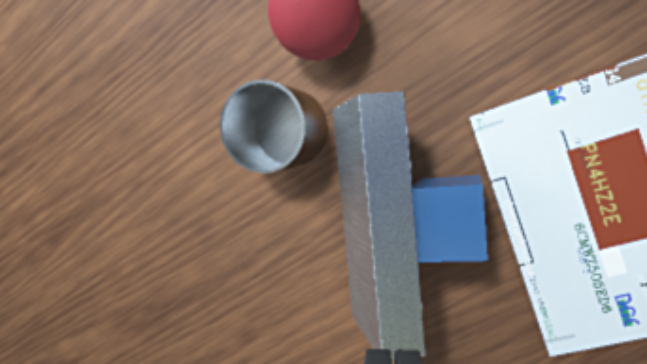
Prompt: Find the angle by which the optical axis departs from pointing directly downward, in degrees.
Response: 19

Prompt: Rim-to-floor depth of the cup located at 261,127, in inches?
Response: 1.7

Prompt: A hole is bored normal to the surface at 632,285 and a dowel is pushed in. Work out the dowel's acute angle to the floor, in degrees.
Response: 90

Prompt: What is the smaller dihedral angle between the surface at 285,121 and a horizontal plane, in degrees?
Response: 0

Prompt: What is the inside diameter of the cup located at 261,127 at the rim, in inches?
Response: 2.1

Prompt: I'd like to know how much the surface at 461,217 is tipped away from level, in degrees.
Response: 0

